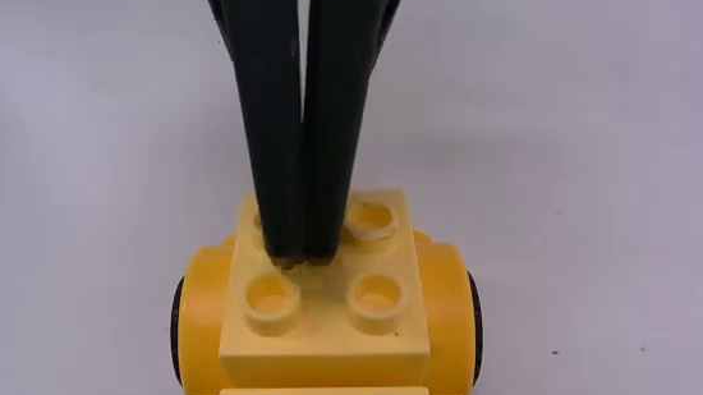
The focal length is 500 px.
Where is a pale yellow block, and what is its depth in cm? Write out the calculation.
Position in the image: (343, 324)
Opposite edges: (227, 292), (420, 287)
Size in pixels = √((420 - 227)² + (292 - 287)²) = 193 px
Physical size ≈ 3.2 cm
Distance = focal length · physical size / size in pixels = 500 · 3.2 / 193 = 8.3 cm
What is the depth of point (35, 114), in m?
0.18
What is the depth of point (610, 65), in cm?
19.3
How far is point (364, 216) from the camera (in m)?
0.09
